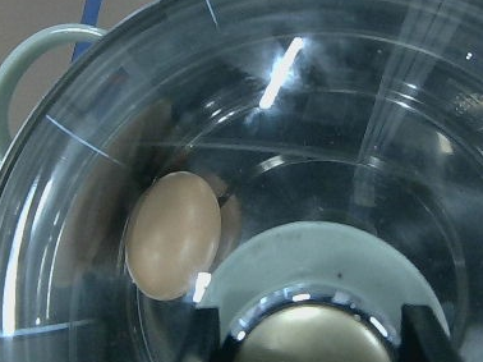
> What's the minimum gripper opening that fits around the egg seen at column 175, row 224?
4.1 cm
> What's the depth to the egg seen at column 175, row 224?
26.6 cm
